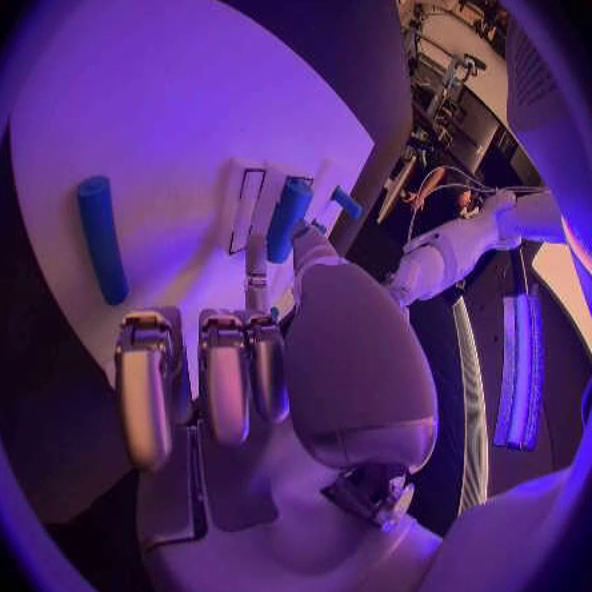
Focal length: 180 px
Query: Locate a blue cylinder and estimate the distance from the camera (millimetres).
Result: column 288, row 219, 137 mm
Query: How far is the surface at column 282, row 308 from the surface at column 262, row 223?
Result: 269 mm
